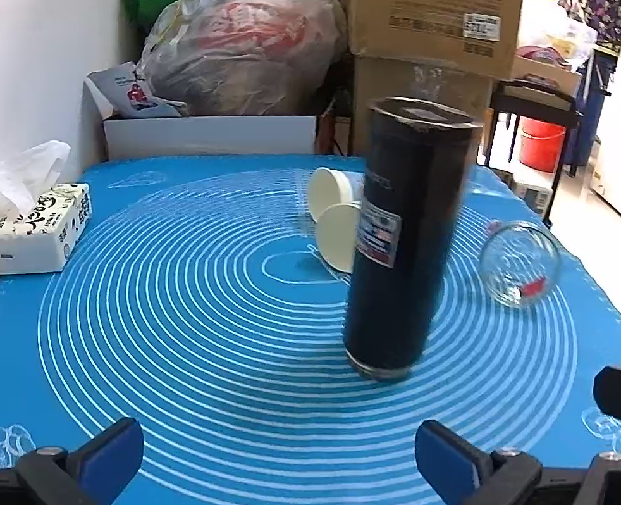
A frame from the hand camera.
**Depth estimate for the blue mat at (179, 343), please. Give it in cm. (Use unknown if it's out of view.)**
36.9

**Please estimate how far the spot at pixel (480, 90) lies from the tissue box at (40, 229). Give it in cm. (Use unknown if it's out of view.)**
72.4

